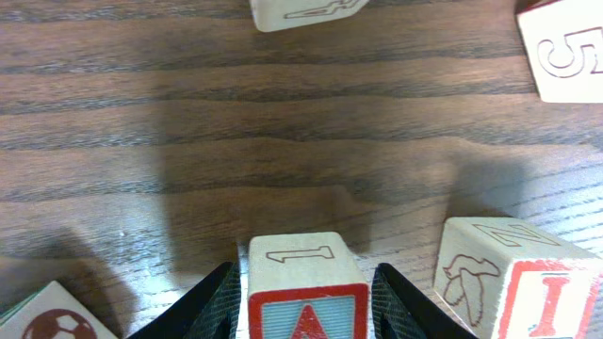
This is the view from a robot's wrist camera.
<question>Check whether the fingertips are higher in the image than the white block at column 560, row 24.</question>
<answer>No.</answer>
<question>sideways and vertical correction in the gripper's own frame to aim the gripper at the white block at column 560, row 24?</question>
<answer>Shift 71 mm to the right and 72 mm up.</answer>
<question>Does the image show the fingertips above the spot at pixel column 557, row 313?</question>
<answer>Yes.</answer>
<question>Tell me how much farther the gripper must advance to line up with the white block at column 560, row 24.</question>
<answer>22 mm along the approach axis.</answer>
